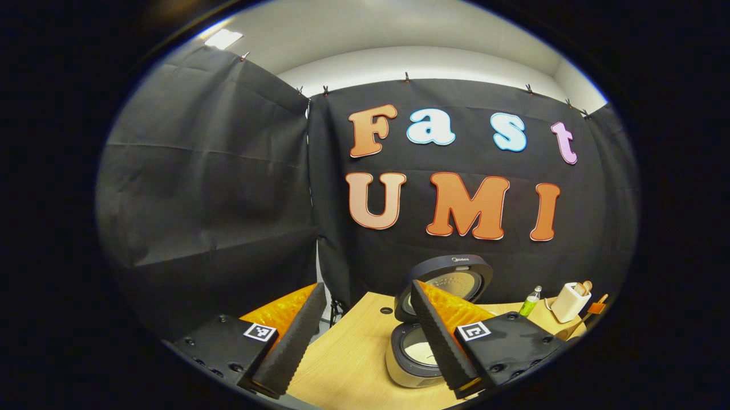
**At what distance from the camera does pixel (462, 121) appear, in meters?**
0.702 m, roughly.

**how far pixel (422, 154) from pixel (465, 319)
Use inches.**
It's about 32.6 in.

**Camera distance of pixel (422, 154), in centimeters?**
79.2 cm.

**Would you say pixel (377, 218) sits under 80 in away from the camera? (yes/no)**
Yes

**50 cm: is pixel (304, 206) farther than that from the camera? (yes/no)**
Yes

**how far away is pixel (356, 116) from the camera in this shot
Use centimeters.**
Pixel (356, 116) sits about 92.2 cm away.

